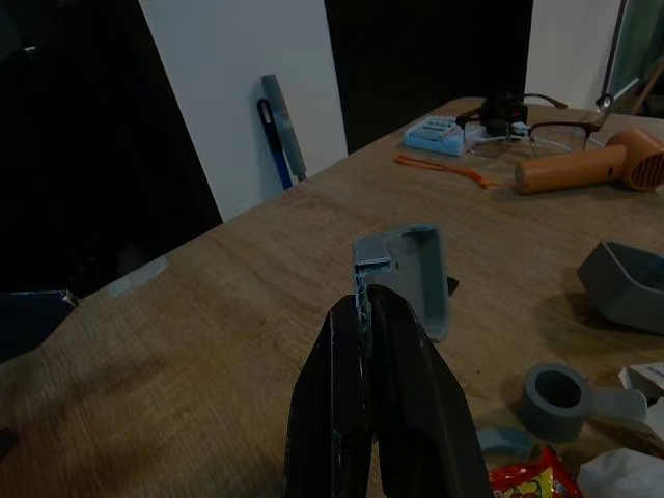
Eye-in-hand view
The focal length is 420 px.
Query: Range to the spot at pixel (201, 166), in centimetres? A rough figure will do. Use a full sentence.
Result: The range from the camera to the spot at pixel (201, 166) is 73 cm.
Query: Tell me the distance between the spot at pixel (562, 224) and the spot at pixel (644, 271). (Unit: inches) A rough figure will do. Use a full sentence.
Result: distance from the spot at pixel (562, 224) to the spot at pixel (644, 271) is roughly 4 in
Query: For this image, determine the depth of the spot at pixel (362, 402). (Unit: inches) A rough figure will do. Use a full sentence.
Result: Relative to the camera, the spot at pixel (362, 402) sits at a depth of 3 in.
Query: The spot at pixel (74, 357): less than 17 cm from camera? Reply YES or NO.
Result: NO
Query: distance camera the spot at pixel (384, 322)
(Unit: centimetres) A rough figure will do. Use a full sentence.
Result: The spot at pixel (384, 322) lies at roughly 9 cm from the camera.
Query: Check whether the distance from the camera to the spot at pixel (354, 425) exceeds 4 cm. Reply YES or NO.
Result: YES
